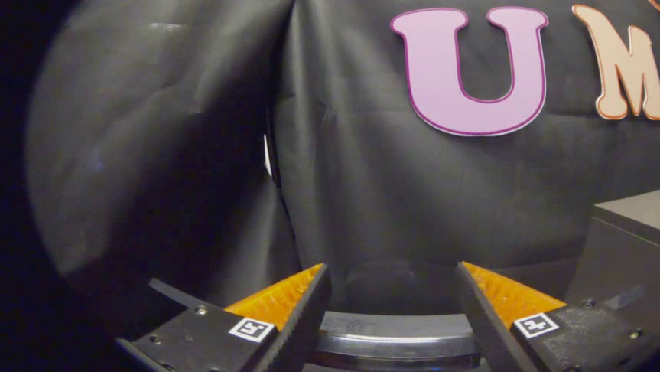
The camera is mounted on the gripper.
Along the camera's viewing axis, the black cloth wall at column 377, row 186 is 34.9 cm out.
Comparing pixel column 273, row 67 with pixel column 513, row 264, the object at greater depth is pixel column 273, row 67.
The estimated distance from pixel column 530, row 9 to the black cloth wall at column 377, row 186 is 41.2 cm.
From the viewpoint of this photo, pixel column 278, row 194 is 39.3 cm away.
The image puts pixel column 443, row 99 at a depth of 29.0 cm.
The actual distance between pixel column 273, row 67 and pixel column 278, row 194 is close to 23.4 cm.
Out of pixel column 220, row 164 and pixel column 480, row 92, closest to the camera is pixel column 480, row 92.
